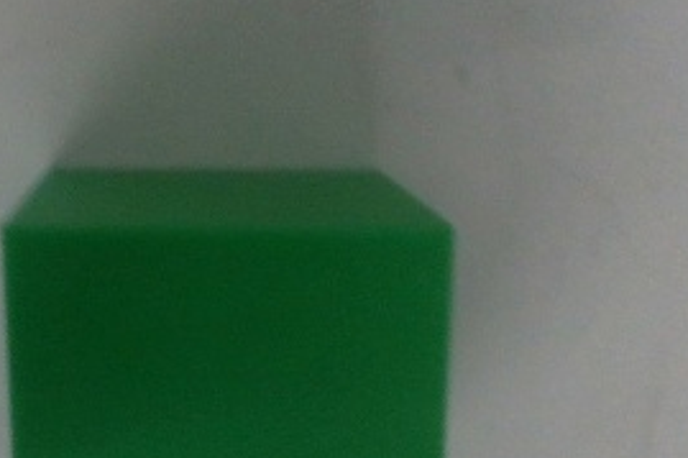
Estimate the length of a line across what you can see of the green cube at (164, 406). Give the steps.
Physical size ~ 5.3 cm
Opposite edges: (11, 406), (446, 406)
Apparent size = 446 - 11 = 435 px
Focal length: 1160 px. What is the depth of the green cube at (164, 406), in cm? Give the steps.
Distance from the camera = focal length * physical size / apparent size = 1160 * 5.3 / 435 = 14.1 cm
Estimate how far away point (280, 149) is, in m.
0.164
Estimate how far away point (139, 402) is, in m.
0.140
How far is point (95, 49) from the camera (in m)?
0.161
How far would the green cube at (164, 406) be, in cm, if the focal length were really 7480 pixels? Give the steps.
Distance from the camera = focal length * physical size / apparent size = 7480 * 5.3 / 435 = 91.1 cm
